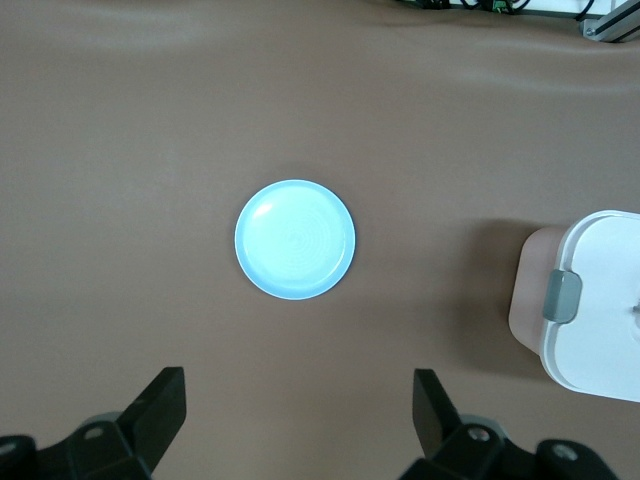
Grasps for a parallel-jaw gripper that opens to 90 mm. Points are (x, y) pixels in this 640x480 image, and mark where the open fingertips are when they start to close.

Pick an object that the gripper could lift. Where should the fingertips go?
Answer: [[289, 177], [289, 200]]

